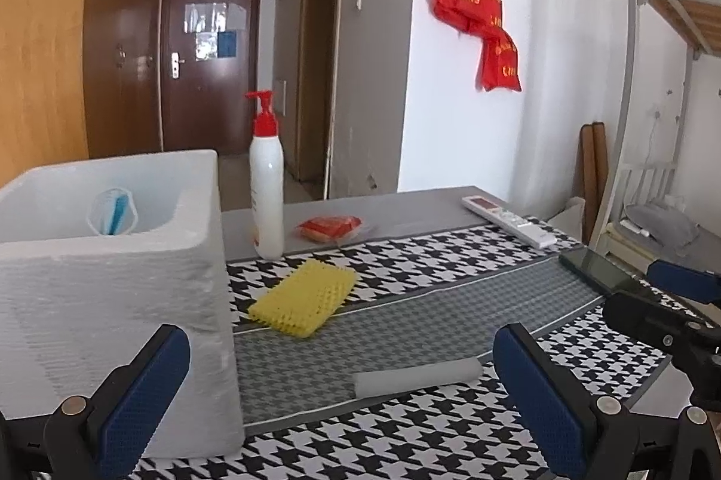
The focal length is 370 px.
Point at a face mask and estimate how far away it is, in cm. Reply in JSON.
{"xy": [114, 212], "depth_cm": 23.1}
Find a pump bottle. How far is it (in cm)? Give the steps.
Position in the image: (267, 187)
Edges: (264, 90), (269, 259)
Size in the image = √((269 - 264)² + (259 - 90)²) = 169 px
True size ≈ 19.9 cm
Distance = focal length × true size / size in the image = 370 × 19.9 / 169 = 43.6 cm
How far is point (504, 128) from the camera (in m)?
1.679
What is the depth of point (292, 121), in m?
3.053
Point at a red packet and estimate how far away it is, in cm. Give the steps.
Position in the image: (330, 228)
Edges: (297, 230), (357, 229)
Size in the image = √((357 - 297)² + (230 - 229)²) = 60 px
True size ≈ 8.1 cm
Distance = focal length × true size / size in the image = 370 × 8.1 / 60 = 50.0 cm
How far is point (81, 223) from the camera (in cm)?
25.7
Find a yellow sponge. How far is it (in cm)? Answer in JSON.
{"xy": [303, 297], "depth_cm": 35.7}
